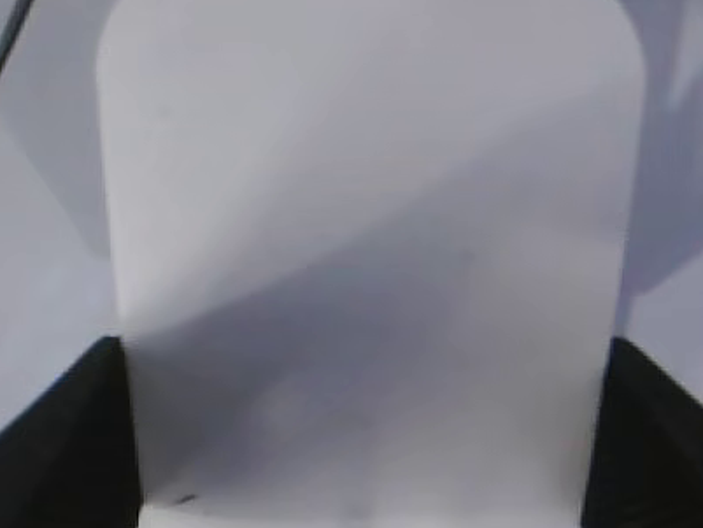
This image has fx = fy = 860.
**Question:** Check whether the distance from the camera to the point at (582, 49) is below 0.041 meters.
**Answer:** No.

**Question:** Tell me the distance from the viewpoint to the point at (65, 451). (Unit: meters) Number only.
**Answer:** 0.090

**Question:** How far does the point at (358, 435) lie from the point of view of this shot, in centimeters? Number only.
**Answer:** 11.4

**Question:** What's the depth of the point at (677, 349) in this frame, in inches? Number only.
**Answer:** 5.8

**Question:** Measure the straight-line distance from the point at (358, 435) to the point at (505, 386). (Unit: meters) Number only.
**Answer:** 0.020

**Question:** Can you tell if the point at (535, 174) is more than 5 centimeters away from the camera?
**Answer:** Yes.

